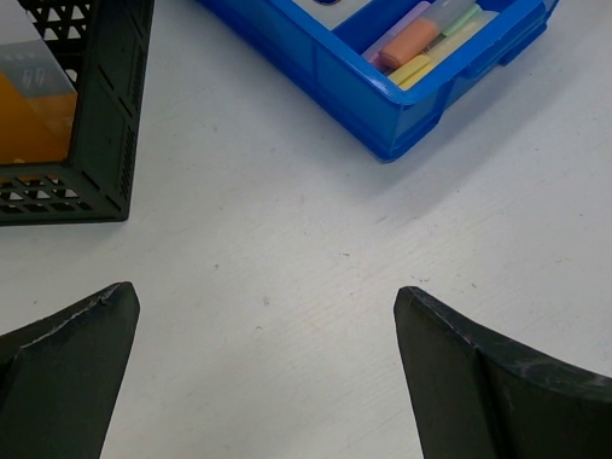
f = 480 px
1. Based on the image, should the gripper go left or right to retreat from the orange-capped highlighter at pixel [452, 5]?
left
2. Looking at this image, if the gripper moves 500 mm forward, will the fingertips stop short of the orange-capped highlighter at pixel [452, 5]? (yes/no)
no
